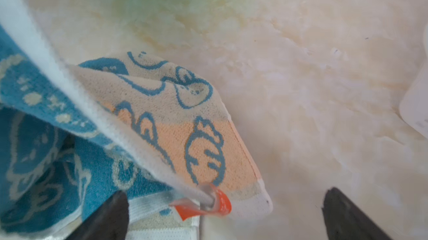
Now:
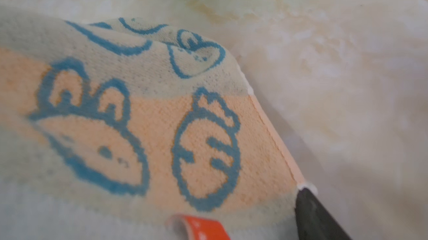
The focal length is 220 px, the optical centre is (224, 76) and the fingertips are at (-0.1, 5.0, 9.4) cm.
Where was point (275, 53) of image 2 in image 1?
[203, 72]
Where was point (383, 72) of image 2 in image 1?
[265, 82]
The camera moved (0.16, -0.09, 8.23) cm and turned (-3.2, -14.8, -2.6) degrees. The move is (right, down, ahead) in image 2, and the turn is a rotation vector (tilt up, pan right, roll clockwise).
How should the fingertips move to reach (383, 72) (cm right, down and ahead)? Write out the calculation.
Same point in image 1: (265, 82)
Lens distortion: small
With the camera's turn undone = (265, 82) rotated by (3.2, 14.8, 2.6) degrees = (328, 73)
Shift in x = 328 - 383 = -55 px
Pixels from centre = 328 - 224 = 104 px
Depth = (focal length × move right - pixels from centre × move ahead) / shift = (220 × 0.16 - 104 × 8.23) / (-55) = (35.2 - 855.92) / (-55) = -820.72 / (-55) = 14.9 cm
Right of the camera = (x - centre x) × depth / focal length = (383 - 224) × 14.9 / 220 = 10.8 cm
Down from the camera = (y - centre y) × depth / focal length = (72 - 76) × 14.9 / 220 = -0.3 cm
Offset = (right, down, depth) - fingertips = (10.8, -0.3, 14.9) - (-0.1, 5.0, 9.4) = (10.9, -5.3, 5.5) cm
Between the fingers? no
